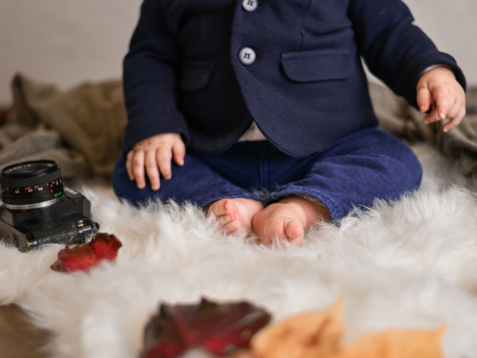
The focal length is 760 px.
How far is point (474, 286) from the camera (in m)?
0.673
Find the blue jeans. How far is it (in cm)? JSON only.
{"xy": [288, 176], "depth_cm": 94.0}
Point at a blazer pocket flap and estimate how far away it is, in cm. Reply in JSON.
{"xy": [317, 65], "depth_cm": 93.2}
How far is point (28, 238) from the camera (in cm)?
78.3
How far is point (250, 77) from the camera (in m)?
0.904
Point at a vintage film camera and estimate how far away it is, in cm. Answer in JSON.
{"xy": [39, 208], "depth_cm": 81.0}
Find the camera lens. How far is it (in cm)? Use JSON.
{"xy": [31, 185], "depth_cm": 80.3}
